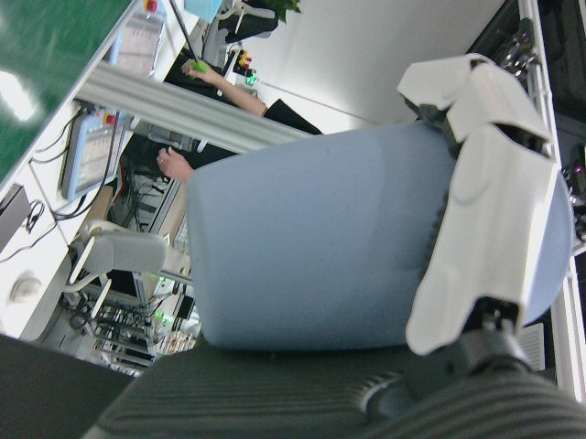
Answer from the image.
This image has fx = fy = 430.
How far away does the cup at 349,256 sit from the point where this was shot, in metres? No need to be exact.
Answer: Around 0.16 metres.
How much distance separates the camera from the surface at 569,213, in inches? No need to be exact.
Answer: Around 4 inches.
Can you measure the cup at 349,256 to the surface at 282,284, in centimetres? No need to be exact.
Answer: Around 3 centimetres.
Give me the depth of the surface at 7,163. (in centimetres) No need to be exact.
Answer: Around 37 centimetres.
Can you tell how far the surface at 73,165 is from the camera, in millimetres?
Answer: Around 901 millimetres.
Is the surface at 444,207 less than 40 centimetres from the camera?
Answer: Yes.
